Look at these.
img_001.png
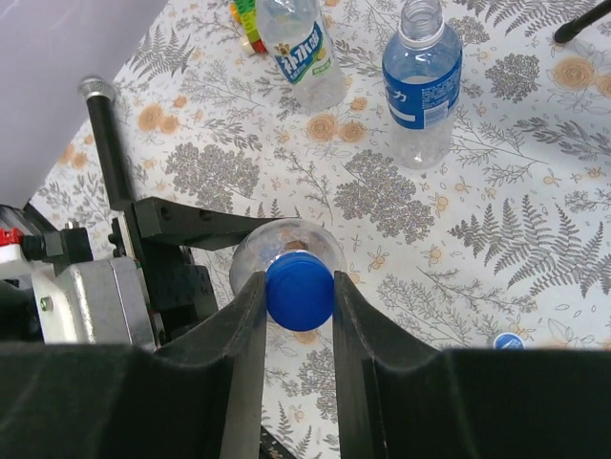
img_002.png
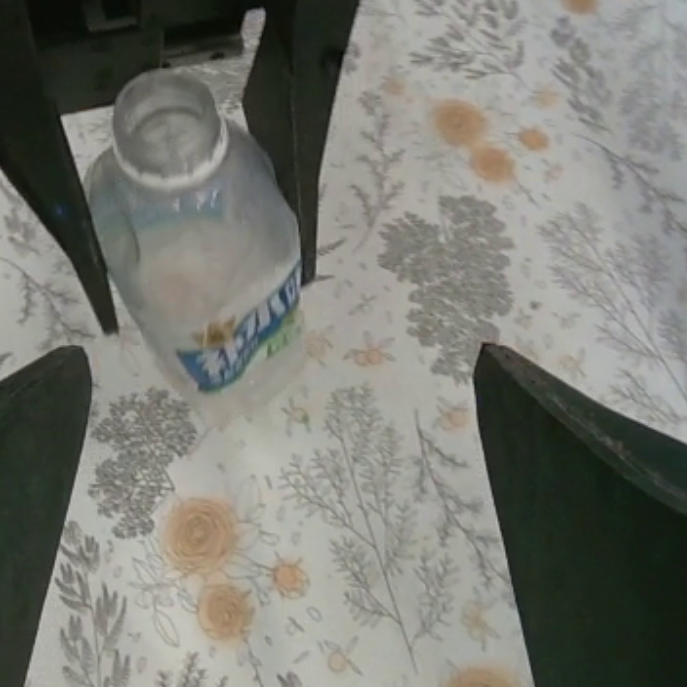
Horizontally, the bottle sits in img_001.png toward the right.
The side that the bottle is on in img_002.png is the left.
